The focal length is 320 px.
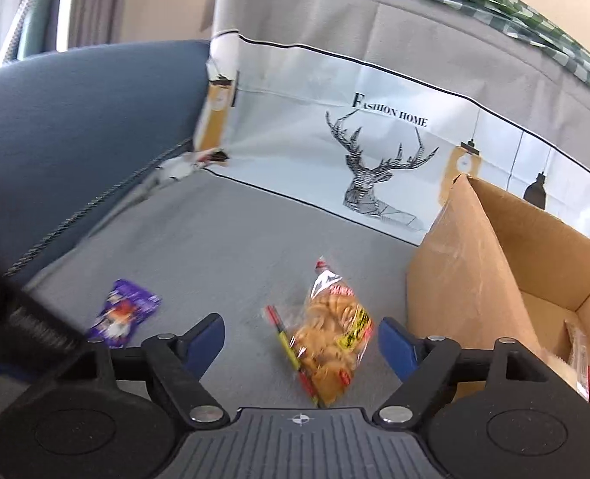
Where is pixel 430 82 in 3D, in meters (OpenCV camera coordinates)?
(0.225, -0.264, 0.458)

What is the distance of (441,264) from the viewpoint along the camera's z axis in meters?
0.246

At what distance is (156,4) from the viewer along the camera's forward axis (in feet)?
2.042

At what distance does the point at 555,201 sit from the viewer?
0.460 metres

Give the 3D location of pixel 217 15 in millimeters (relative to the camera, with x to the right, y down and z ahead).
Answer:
(-124, -354, 407)

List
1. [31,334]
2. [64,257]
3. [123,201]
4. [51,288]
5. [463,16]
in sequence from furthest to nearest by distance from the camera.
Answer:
[463,16], [123,201], [64,257], [51,288], [31,334]

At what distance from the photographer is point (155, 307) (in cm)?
22.5

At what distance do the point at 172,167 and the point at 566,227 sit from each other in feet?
1.614

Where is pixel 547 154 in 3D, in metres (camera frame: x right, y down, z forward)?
(0.467, -0.162, 0.446)

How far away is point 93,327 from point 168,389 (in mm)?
171

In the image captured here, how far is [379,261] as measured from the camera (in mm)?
352

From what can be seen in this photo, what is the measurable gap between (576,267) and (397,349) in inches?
14.10

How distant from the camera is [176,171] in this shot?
0.402 meters

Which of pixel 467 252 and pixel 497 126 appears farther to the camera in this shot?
pixel 497 126

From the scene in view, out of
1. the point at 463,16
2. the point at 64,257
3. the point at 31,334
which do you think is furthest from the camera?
the point at 463,16

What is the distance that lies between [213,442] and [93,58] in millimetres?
348

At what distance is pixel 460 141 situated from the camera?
46.9 centimetres

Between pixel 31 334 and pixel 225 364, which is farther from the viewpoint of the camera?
pixel 225 364

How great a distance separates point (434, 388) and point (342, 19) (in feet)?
1.823

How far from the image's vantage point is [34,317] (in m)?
0.070

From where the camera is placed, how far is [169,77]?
13.21 inches

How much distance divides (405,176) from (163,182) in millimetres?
362

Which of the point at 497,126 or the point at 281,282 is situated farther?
the point at 497,126
